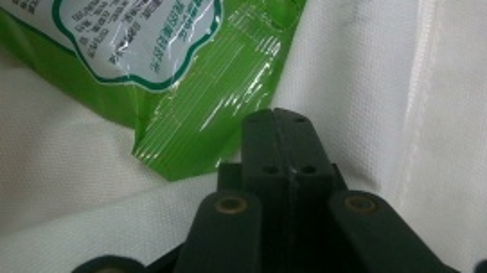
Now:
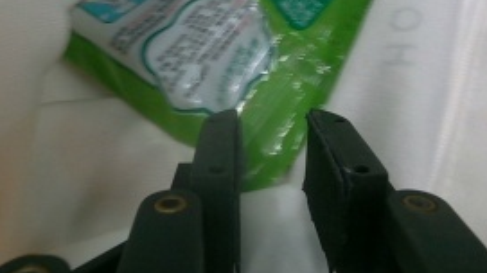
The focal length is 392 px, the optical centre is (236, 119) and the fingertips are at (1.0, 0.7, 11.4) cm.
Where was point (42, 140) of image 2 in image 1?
out of view
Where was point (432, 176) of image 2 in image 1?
[399, 145]
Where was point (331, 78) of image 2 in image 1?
[286, 42]
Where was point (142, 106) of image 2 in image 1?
[57, 76]
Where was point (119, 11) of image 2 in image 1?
out of view
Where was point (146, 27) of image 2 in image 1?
out of view
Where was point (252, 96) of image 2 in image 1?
[195, 60]
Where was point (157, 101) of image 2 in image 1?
[74, 69]
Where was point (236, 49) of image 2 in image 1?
[172, 4]
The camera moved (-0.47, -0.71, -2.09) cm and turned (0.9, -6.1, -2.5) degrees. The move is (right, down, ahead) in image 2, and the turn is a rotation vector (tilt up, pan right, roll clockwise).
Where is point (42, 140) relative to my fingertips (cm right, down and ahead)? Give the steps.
Match in image 1: out of view, so can't triangulate
Depth: about 12.4 cm
Right of the camera = (x - centre x) * depth / focal length = (42 - 236) * 12.4 / 392 = -6.1 cm
Down from the camera = (y - centre y) * depth / focal length = (140 - 119) * 12.4 / 392 = 0.7 cm
Offset = (right, down, depth) - fingertips = (-6.1, 0.7, 12.4) - (1.0, 0.7, 11.4) = (-7.1, 0.0, 1.0) cm
Would closing now pinch that exact spot? no
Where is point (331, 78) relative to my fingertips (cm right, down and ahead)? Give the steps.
Match in image 1: (286, 42)
Lens distortion: small
Without the rotation = (286, 42) rotated by (-0.9, 6.1, 2.5) degrees = (332, 50)
Disparity in y = 50 - 78 = -28 px
Pixels from centre = 50 - 119 = -69 px
Depth = (focal length * move down - pixels from centre * move ahead) / disparity = (392 * (-0.71) - (-69) * (-2.09)) / (-28) = (-278.32 - 144.21) / (-28) = -422.53 / (-28) = 15.1 cm
Right of the camera = (x - centre x) * depth / focal length = (331 - 236) * 15.1 / 392 = 3.7 cm
Down from the camera = (y - centre y) * depth / focal length = (78 - 119) * 15.1 / 392 = -1.6 cm
Offset = (right, down, depth) - fingertips = (3.7, -1.6, 15.1) - (1.0, 0.7, 11.4) = (2.7, -2.3, 3.7) cm
Would closing now pinch that exact spot? no
